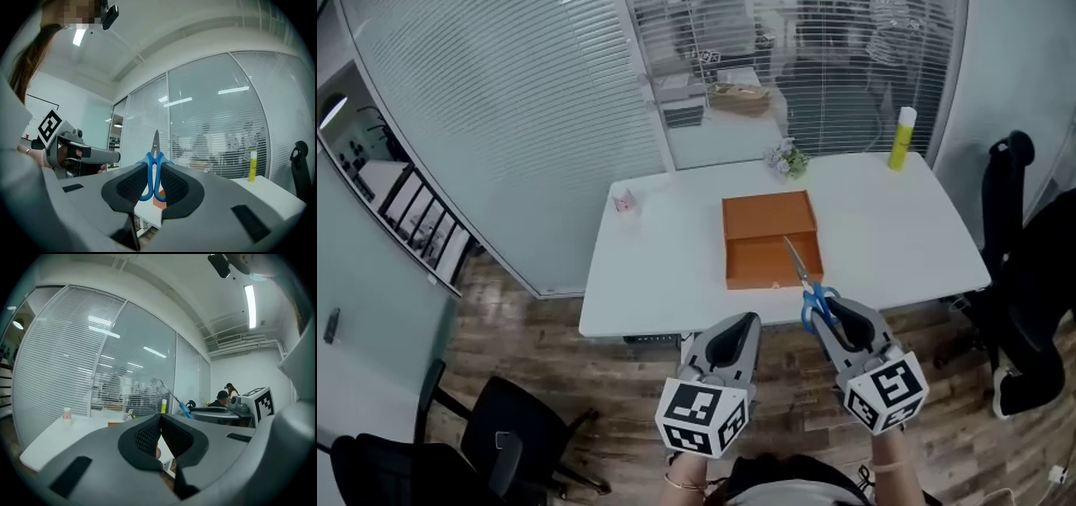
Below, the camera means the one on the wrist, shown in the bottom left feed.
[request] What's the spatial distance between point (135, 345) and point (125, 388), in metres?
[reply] About 0.52 metres
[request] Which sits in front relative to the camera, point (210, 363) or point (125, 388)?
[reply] Point (125, 388)
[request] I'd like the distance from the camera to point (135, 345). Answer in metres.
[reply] About 0.83 metres
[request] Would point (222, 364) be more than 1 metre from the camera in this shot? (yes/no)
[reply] Yes
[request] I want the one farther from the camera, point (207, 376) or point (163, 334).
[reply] Point (207, 376)
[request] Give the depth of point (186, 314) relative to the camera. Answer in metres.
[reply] About 1.90 metres
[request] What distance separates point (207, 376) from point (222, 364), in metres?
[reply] About 1.02 metres
